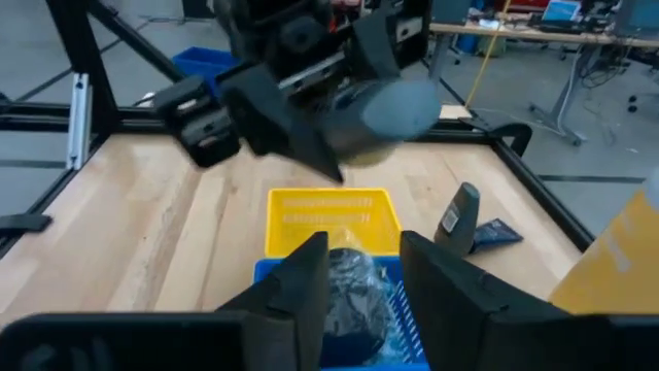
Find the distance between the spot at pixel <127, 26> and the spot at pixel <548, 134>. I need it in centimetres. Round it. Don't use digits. Three hundred thirteen centimetres
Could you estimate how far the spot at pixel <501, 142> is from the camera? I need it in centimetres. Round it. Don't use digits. Sixty-six centimetres
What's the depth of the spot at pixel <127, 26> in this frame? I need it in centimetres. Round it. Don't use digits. Forty-nine centimetres
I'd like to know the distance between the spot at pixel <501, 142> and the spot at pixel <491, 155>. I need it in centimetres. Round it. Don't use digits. Four centimetres
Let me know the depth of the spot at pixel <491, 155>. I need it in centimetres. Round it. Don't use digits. Sixty-five centimetres
